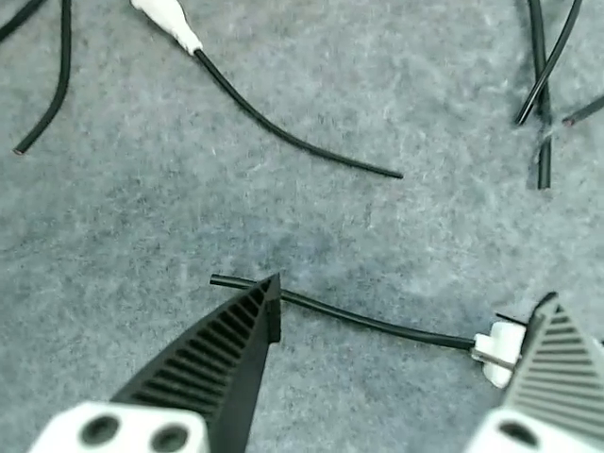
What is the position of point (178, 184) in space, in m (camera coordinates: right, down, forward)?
(-0.065, -0.022, 0.224)

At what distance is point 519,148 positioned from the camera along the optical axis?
20.4cm

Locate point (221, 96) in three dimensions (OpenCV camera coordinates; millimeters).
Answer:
(-43, -69, 225)

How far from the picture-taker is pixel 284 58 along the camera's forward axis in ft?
0.729

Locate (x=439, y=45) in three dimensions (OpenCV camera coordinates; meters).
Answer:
(0.068, -0.090, 0.213)

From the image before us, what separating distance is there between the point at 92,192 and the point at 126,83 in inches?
2.43

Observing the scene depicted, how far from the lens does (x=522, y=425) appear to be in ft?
0.229

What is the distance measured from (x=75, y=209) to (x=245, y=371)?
0.576 feet

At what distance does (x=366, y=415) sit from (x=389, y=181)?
0.114 meters

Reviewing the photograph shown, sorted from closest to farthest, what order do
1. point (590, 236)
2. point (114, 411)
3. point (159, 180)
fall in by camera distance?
point (114, 411), point (590, 236), point (159, 180)

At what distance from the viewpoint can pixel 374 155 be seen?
0.212 meters

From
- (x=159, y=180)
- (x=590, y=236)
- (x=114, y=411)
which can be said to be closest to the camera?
(x=114, y=411)

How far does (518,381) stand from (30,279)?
239 millimetres

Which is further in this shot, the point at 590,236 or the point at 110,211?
the point at 110,211

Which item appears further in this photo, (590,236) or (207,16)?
(207,16)

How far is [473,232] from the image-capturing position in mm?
205

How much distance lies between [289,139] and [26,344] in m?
0.178

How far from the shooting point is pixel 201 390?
0.282 feet

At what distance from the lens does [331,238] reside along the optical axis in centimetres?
21.2

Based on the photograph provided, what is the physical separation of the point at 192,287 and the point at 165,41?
0.436ft

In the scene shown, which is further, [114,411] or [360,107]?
[360,107]

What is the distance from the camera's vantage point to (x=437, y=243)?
8.12 inches

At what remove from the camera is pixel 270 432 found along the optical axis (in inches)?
8.31
